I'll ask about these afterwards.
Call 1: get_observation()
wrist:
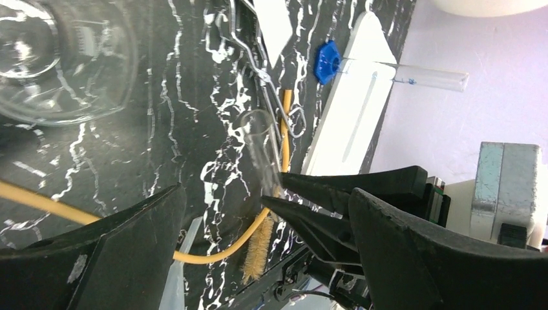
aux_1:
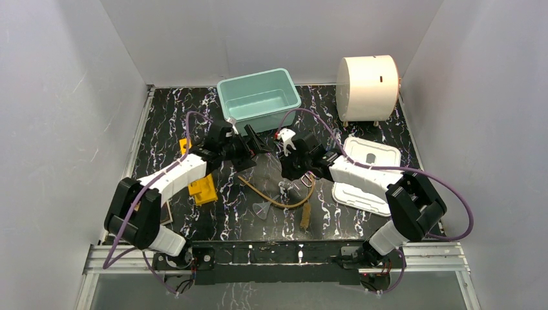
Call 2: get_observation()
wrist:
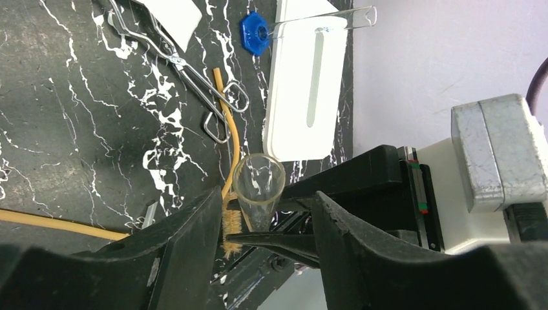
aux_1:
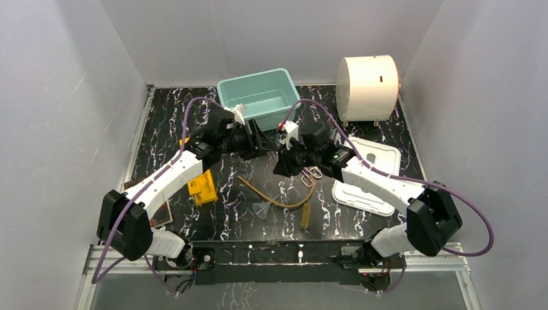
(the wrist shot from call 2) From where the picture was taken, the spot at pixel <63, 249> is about 9.7 inches away.
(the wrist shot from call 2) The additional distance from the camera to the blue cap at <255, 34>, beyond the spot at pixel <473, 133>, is 10.4 inches.
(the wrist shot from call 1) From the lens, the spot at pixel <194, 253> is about 11.8 inches away.
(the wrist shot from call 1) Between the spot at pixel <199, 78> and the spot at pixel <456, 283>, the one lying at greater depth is the spot at pixel <199, 78>.
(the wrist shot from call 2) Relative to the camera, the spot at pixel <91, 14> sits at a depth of 9.2 inches.
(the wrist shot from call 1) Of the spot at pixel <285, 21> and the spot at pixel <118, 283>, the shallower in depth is the spot at pixel <118, 283>.
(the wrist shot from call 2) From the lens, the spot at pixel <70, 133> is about 9.3 inches away.
